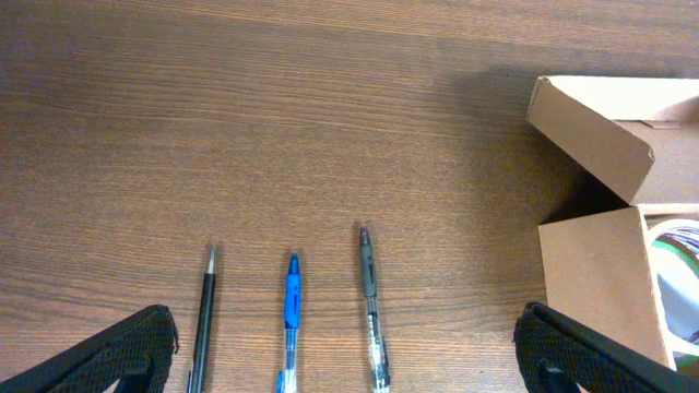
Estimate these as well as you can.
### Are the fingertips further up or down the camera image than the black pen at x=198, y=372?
up

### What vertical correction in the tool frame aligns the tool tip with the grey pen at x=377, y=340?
15.1 cm down

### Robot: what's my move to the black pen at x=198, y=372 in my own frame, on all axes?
11.3 cm to the left, 16.1 cm down, 10.7 cm forward

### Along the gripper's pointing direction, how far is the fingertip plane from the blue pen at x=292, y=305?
about 13.8 cm

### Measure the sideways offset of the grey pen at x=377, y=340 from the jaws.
2.1 cm to the right

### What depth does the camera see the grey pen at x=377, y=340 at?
about 27.9 cm

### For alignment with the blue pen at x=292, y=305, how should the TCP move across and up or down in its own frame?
4.5 cm to the left, 12.3 cm down

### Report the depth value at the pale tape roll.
about 27.1 cm

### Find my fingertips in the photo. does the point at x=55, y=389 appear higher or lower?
lower

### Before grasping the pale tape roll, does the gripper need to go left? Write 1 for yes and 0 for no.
0

